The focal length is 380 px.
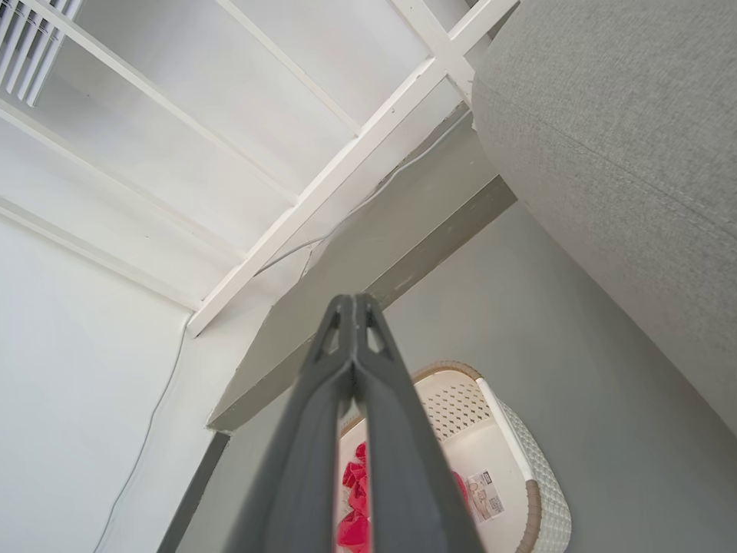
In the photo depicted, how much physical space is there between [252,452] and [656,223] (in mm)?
933

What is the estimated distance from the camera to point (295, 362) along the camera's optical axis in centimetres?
87.5

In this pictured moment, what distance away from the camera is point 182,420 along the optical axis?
3.050 ft

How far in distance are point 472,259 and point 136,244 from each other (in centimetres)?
76.4

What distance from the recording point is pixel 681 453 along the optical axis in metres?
0.373

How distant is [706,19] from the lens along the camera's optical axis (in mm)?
192

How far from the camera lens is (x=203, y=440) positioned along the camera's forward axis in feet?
3.172

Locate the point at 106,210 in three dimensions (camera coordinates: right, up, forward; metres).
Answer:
(-0.606, 0.152, 0.819)

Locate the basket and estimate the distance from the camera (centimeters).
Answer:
(540, 492), 31.7 centimeters

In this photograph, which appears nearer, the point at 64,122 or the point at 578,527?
the point at 578,527

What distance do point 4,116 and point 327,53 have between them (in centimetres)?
63.8

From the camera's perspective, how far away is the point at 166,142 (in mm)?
882

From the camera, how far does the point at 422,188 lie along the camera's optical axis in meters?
0.826

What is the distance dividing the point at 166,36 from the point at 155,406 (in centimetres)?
85.5

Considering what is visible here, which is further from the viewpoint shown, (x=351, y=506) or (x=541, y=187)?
(x=351, y=506)

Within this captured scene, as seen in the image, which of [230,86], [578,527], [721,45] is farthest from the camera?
[230,86]

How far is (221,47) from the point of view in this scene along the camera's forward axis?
2.593 feet

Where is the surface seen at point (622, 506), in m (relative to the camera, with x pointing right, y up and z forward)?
(0.254, -0.230, 0.384)
